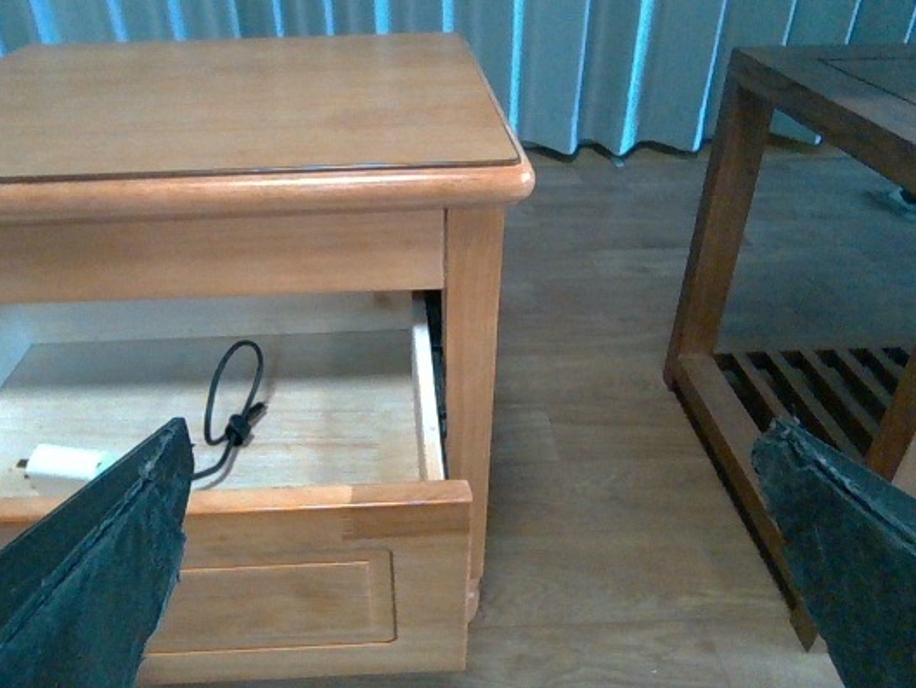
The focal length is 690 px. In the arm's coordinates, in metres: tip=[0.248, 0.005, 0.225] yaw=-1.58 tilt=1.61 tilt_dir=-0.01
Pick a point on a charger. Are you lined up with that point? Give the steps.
Charger: pixel (66, 461)
Where the gripper would land, going straight down: below the image
Gap right in the image ≈ -0.235 m
Gap up in the image ≈ 0.253 m
Image right, in the arm's axes = (cos(yaw), sin(yaw)) = (cos(-1.58), sin(-1.58)) = (-0.009, -1.000)
Image up, in the arm's axes = (-sin(yaw), cos(yaw)) = (1.000, -0.009)
Move = gap right × image right + gap up × image up = -0.235 × (-0.009, -1.000) + 0.253 × (1.000, -0.009) = (0.255, 0.233) m
Goal = tip + move = (0.248, 0.005) + (0.255, 0.233) = (0.503, 0.238) m
Distance to move = √(0.255² + 0.233²) = 0.345 m
Lined up (within 0.02 m)? 0.345 ≥ 0.02, so no
